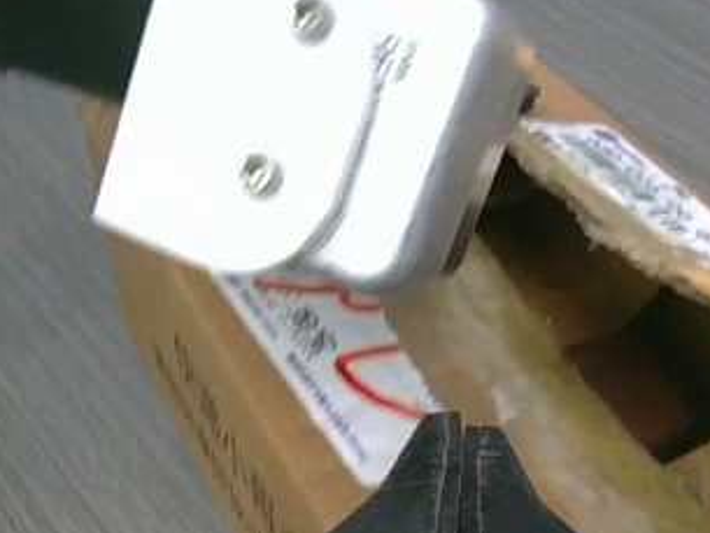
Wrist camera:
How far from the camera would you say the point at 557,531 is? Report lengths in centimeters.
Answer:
9.4 cm
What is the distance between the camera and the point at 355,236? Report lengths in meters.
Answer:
0.114 m
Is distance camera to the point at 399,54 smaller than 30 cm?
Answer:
yep
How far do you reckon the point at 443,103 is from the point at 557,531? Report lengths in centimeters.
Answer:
5.1 cm
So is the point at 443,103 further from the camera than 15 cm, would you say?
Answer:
nope
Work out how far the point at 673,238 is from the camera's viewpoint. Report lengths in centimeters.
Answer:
22.1 cm
